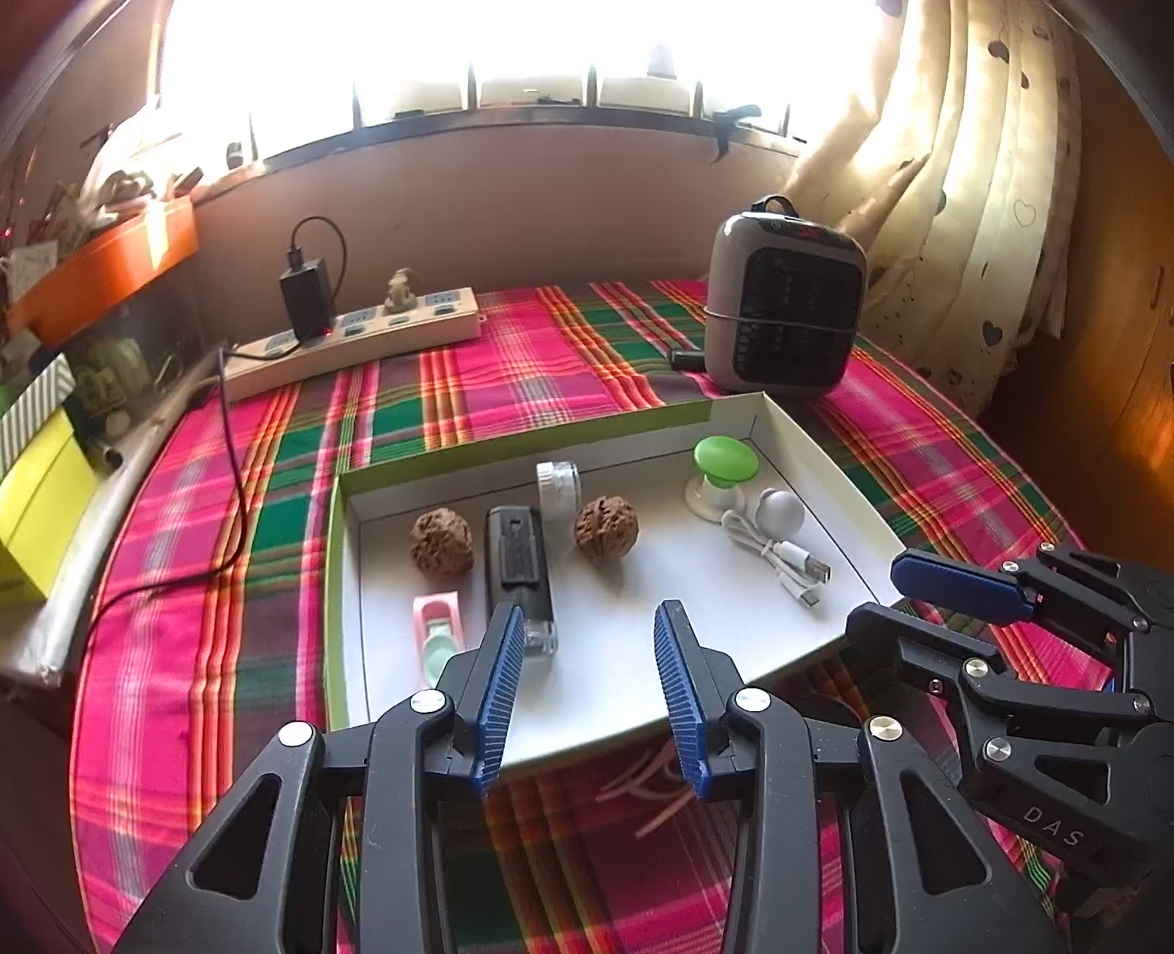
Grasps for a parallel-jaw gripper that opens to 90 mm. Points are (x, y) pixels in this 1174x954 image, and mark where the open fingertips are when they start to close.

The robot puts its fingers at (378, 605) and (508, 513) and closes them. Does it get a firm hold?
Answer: No

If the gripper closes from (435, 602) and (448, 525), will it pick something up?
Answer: Yes

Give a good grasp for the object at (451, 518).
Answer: [[430, 614], [470, 513]]

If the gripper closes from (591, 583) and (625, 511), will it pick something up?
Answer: Yes

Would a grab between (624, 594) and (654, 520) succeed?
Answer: No

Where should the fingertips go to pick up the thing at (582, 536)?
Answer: [[603, 605], [632, 498]]

